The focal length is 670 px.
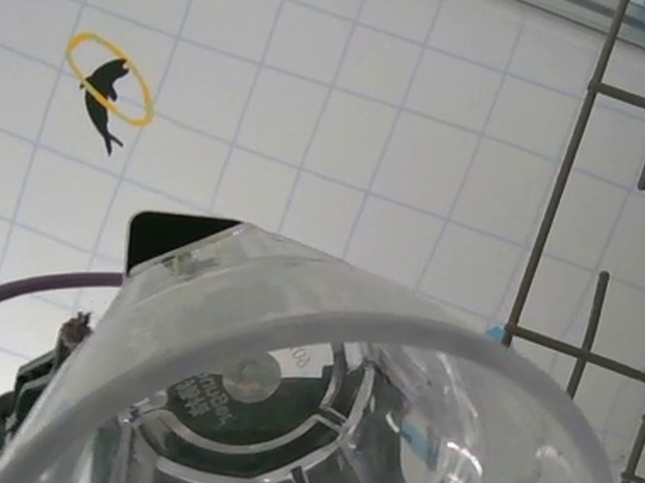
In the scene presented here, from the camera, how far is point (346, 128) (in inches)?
27.74

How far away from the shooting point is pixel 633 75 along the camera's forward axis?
66.0cm

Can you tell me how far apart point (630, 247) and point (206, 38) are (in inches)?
19.21

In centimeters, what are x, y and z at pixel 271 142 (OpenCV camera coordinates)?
(-5.0, -10.2, 71.6)

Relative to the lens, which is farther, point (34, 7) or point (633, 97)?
point (34, 7)

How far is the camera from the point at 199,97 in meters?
0.728

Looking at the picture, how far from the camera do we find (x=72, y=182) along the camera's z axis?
745mm

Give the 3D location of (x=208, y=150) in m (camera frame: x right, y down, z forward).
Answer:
(-0.115, -0.093, 0.726)

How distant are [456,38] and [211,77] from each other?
10.06 inches

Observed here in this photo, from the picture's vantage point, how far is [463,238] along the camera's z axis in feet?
2.238

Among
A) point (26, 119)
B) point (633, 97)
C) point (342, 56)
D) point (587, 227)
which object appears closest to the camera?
point (633, 97)

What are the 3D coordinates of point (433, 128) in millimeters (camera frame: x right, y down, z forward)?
(115, -116, 691)

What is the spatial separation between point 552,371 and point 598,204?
0.180 meters

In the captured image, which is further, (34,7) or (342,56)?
(34,7)

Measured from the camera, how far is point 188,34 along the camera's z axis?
73.1 cm

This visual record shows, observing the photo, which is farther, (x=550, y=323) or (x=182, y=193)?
(x=182, y=193)

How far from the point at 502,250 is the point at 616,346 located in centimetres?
15.5

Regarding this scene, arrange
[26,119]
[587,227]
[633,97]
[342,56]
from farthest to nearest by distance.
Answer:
1. [26,119]
2. [342,56]
3. [587,227]
4. [633,97]

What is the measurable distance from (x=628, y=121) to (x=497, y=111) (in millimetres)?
135

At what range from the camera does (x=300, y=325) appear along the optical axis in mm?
72

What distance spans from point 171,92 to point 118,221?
145 mm

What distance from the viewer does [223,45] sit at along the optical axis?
28.58 inches

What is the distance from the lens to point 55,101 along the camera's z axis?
0.749m
